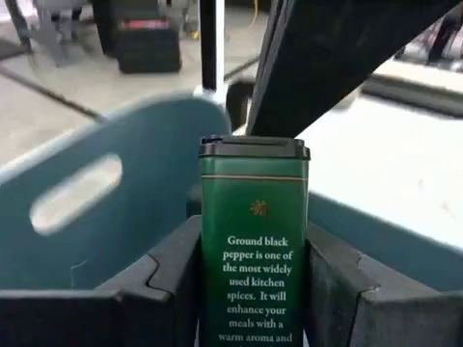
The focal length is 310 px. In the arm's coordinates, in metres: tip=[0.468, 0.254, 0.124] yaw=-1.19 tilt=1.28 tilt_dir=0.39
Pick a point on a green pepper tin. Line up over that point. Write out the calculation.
Green pepper tin: pixel (254, 241)
Going straight down, the gripper lands at: (247, 230)
Gap right in the image ≈ 0.000 m
Gap up in the image ≈ -0.022 m
Image right, in the arm's axes = (cos(yaw), sin(yaw)) = (cos(-1.19), sin(-1.19)) = (0.372, -0.928)
Image up, in the arm's axes = (-sin(yaw), cos(yaw)) = (0.928, 0.372)
Move = gap right * image right + gap up * image up = 0.000 * (0.372, -0.928) + (-0.022) * (0.928, 0.372) = (-0.020, -0.008) m
Goal = tip + move = (0.468, 0.254) + (-0.020, -0.008) = (0.448, 0.246) m
Length of the move = sqrt((-0.020)^2 + (-0.008)^2) = 0.022 m
Lined up to begin with (within 0.02 m)? 0.022 >= 0.02, so no
